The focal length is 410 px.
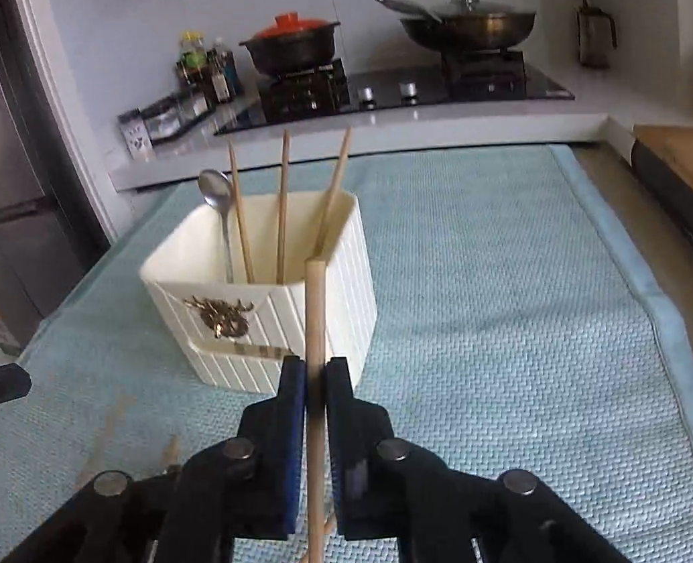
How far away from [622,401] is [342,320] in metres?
0.230

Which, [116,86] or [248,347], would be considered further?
[116,86]

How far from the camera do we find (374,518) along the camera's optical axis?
0.068m

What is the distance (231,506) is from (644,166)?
600 mm

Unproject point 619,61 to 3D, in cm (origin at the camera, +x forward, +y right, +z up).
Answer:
(77.3, 72.0, 54.2)

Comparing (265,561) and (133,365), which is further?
(133,365)

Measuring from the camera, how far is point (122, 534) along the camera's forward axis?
0.055 m

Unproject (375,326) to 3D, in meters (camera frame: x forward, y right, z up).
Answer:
(0.377, 0.027, -0.042)

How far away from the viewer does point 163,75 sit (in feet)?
3.191

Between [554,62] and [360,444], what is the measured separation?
119.3 cm

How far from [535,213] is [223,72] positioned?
997mm

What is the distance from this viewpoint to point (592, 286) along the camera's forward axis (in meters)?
0.357

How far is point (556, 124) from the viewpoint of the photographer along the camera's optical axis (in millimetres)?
579

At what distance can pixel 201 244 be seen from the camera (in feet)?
1.175

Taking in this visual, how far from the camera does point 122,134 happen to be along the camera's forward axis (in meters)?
0.787

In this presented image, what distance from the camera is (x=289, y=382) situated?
116 mm

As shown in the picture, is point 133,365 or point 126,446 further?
point 133,365

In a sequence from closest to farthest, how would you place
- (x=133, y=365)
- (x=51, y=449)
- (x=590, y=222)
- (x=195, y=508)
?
(x=195, y=508) → (x=51, y=449) → (x=133, y=365) → (x=590, y=222)

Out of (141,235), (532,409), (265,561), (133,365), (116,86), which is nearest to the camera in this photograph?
(265,561)

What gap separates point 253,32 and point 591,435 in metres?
1.277

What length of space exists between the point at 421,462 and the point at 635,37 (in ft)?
3.507

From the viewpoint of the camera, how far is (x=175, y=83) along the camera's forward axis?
1.035m

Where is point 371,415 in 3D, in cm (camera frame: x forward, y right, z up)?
(9.9, 0.7, -3.4)
